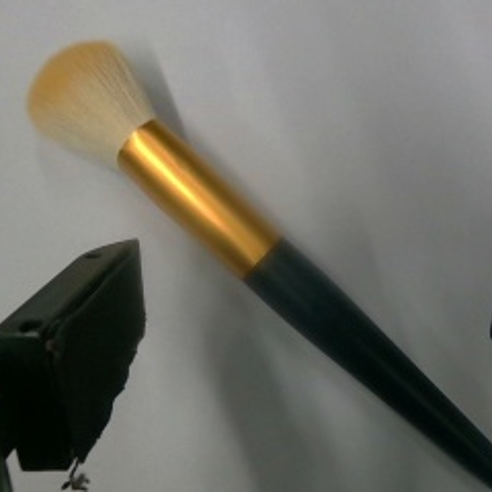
the gold ferrule at pixel 158,158 span across: 1.6 cm
the gold ferrule at pixel 158,158 length estimate: 4.6 cm
the gold ferrule at pixel 158,158 depth estimate: 11.5 cm
the makeup brush at pixel 89,107 depth from viewpoint: 12.0 cm
